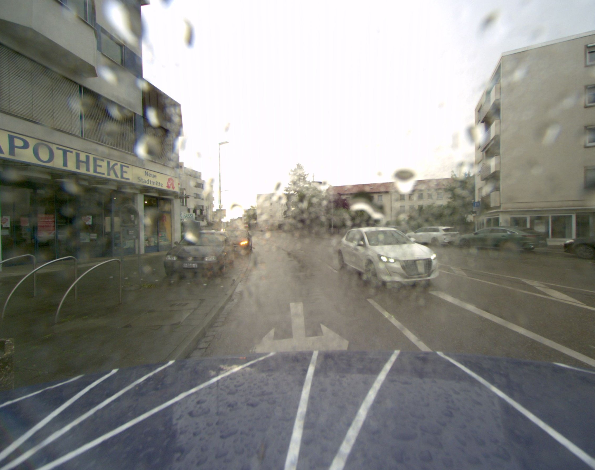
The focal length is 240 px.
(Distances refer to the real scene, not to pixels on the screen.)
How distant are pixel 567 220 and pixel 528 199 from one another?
313cm

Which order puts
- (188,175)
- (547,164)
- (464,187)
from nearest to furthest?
(547,164)
(464,187)
(188,175)

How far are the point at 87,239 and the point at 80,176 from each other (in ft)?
9.74

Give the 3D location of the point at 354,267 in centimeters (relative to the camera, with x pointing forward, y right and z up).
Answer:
(721, 178, -98)

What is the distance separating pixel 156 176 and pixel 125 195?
6.25 feet

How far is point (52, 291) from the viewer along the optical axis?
6476 mm

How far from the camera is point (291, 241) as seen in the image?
79.0 feet

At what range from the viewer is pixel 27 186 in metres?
9.69

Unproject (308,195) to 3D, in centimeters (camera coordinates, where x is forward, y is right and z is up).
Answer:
(4450, 232, 739)

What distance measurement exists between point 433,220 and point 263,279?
32709 mm

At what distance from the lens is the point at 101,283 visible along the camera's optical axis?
24.2 ft

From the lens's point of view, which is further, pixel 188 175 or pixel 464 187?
pixel 188 175

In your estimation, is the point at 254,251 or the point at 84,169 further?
the point at 254,251

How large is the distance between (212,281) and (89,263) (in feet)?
21.4

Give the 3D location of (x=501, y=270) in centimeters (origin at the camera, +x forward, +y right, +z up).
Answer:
(775, 710, -122)

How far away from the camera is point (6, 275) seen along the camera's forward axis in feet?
27.0

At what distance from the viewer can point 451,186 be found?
3353cm

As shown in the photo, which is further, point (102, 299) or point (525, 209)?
point (525, 209)

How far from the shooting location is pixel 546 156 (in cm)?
1563

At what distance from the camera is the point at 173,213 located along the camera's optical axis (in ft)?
48.8

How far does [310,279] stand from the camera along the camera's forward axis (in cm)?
754

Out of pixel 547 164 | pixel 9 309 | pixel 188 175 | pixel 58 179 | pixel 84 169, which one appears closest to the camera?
pixel 9 309

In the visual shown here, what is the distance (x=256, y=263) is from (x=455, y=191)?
3207cm
